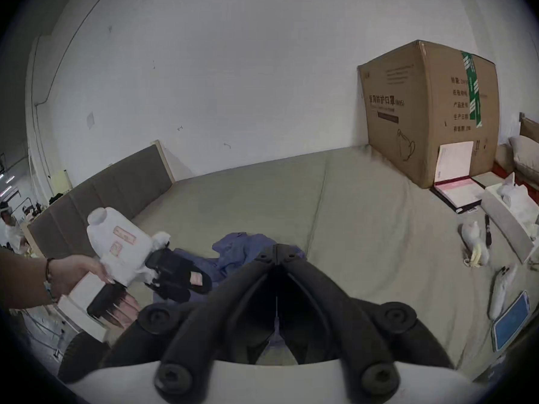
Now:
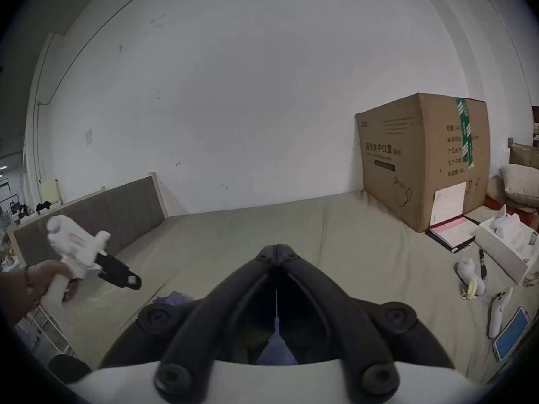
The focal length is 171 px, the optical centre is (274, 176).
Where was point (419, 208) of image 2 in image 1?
[422, 163]
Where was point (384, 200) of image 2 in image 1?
[388, 154]
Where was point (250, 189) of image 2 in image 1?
[252, 146]
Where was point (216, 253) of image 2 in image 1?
[218, 209]
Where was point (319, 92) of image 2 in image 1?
[318, 44]
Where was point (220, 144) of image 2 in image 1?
[219, 104]
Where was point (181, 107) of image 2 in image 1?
[177, 73]
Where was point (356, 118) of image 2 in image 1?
[359, 70]
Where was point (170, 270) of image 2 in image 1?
[175, 230]
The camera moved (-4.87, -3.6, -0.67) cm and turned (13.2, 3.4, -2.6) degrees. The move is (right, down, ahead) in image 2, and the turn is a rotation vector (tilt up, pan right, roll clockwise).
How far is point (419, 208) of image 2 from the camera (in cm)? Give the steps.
Match in image 1: (422, 163)
Lens distortion: too large to triangulate
Depth by eye ≈ 47.7 cm
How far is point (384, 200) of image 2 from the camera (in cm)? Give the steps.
Match in image 1: (388, 154)
Lens distortion: too large to triangulate
Depth by eye ≈ 76.5 cm
